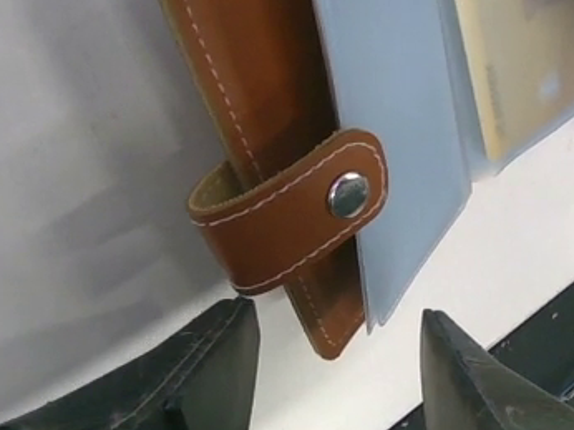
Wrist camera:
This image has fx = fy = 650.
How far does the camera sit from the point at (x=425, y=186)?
6.4 in.

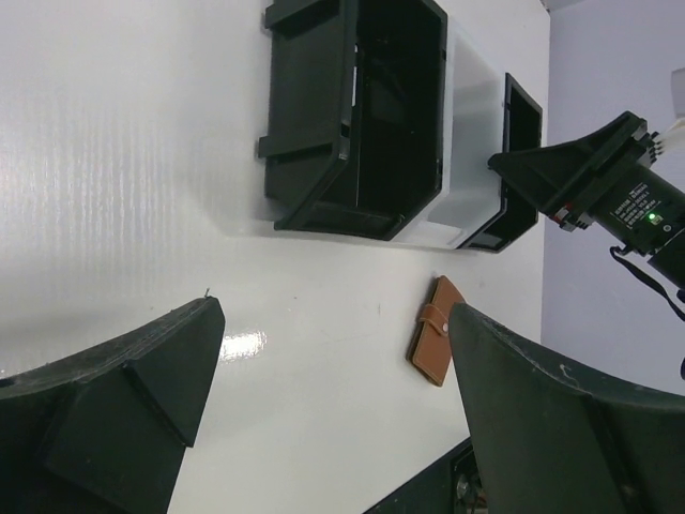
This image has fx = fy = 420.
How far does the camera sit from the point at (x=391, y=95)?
13.5 in.

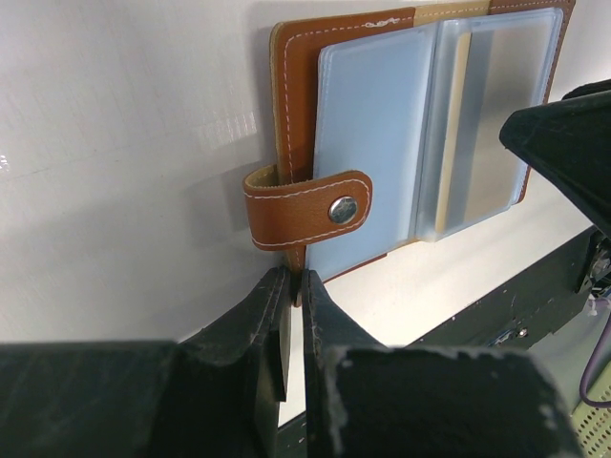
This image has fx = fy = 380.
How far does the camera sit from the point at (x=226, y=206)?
5.0 in.

